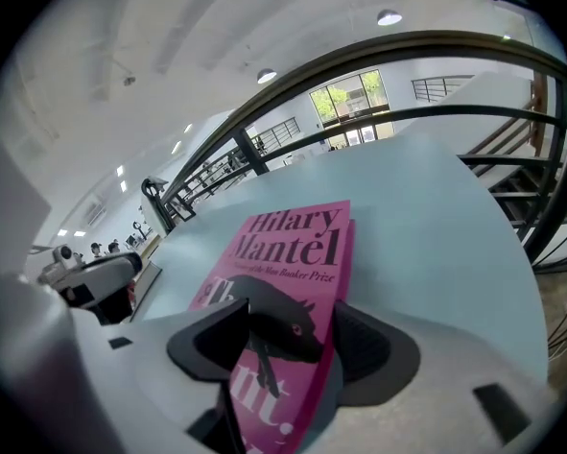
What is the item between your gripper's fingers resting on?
The book is resting on the pale blue tabletop.

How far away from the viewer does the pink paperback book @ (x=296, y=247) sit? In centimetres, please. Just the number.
12.2

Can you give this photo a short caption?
A pink Hilary Mantel book lies on a pale tabletop in a bright, open room.

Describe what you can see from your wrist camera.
My dark gripper fingers are at a pink book with a dark animal on its cover, lying on a pale blue table, with black railings, white walls and windows beyond.

